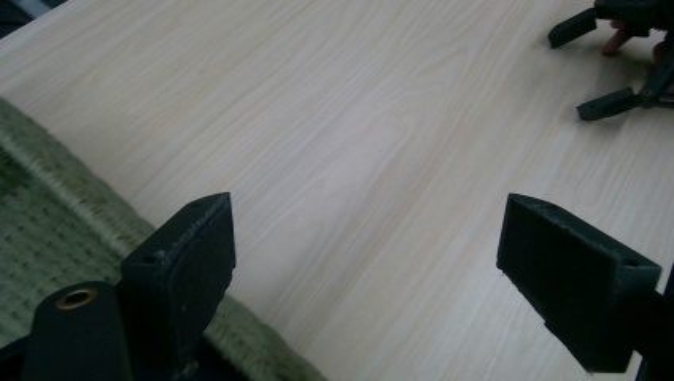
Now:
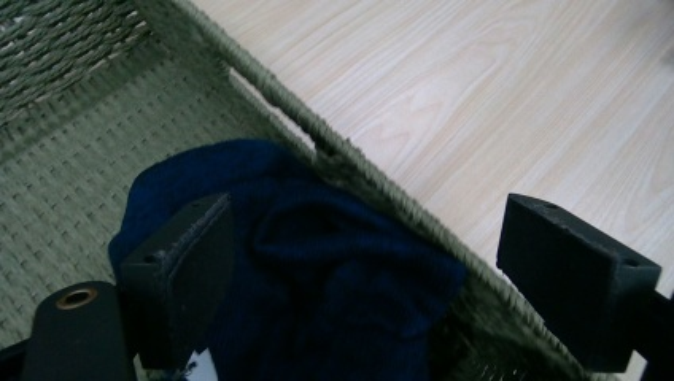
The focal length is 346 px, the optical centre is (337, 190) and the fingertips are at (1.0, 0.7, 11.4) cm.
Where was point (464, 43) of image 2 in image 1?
[375, 115]
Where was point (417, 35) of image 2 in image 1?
[327, 111]
